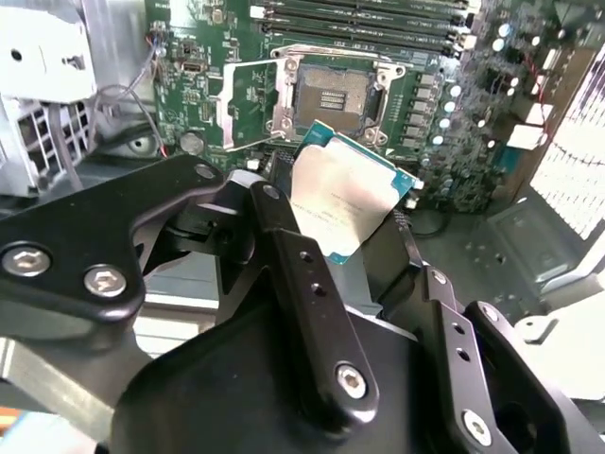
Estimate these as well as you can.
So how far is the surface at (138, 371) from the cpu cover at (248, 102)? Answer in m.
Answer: approximately 0.270 meters
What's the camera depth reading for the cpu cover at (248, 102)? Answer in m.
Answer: approximately 0.302 meters
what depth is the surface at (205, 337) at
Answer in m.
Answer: approximately 0.067 meters
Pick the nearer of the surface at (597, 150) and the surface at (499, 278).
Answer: the surface at (597, 150)
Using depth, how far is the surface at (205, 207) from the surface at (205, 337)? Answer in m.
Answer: approximately 0.043 meters
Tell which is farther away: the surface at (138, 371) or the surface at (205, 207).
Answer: the surface at (205, 207)
